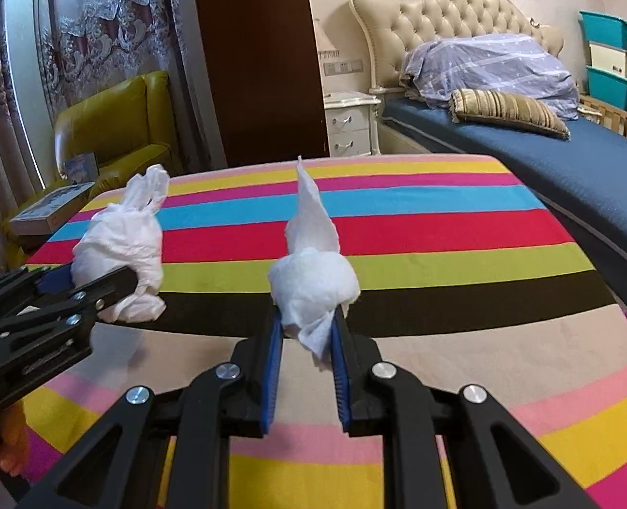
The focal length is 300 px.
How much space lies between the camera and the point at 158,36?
1198 millimetres

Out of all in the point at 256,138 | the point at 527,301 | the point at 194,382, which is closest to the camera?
the point at 194,382

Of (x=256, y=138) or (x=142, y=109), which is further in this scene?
(x=142, y=109)

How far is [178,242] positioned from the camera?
317mm

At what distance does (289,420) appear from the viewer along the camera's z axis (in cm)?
14.9

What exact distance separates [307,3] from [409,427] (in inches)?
30.83

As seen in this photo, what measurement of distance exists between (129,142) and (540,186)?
5.835 feet

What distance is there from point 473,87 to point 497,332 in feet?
5.190

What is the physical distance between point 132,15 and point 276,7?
1.417 meters

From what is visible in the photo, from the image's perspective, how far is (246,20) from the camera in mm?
524

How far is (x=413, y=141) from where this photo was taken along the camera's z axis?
4.688 feet

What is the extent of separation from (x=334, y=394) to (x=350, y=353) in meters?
0.089

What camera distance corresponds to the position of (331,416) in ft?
0.488

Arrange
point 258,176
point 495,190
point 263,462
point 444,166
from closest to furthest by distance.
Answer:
point 263,462 < point 495,190 < point 444,166 < point 258,176

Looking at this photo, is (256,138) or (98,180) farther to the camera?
(98,180)

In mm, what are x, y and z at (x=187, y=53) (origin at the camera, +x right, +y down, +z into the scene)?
(-697, -1109, 1267)

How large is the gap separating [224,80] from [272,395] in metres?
0.727

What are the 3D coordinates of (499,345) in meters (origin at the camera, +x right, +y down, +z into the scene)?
(0.123, 0.061, 0.164)

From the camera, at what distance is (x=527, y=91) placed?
118.0cm

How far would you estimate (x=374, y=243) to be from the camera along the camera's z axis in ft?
0.885

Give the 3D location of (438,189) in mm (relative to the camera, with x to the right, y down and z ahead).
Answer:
(155, -79, 339)

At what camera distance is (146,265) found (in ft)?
0.582

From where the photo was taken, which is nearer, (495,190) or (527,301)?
(527,301)
